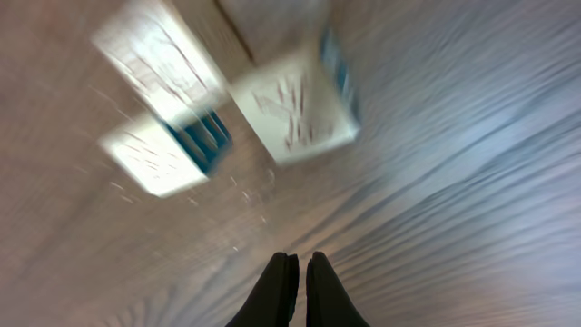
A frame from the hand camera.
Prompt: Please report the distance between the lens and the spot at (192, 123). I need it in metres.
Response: 0.119 metres.

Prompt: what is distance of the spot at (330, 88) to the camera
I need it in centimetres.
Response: 8.6 centimetres.

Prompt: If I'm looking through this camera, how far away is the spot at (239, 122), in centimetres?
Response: 13.4 centimetres.

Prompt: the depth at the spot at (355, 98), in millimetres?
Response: 117 millimetres.

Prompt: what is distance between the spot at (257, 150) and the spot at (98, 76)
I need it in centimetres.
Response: 8.0 centimetres.

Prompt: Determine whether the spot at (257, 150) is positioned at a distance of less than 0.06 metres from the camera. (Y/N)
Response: N.

